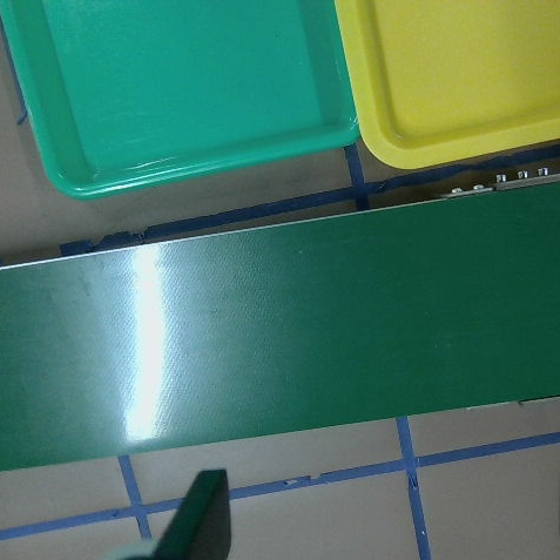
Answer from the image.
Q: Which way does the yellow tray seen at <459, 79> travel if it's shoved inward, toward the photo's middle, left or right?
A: left
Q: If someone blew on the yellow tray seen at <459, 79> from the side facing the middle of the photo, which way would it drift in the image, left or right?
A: right
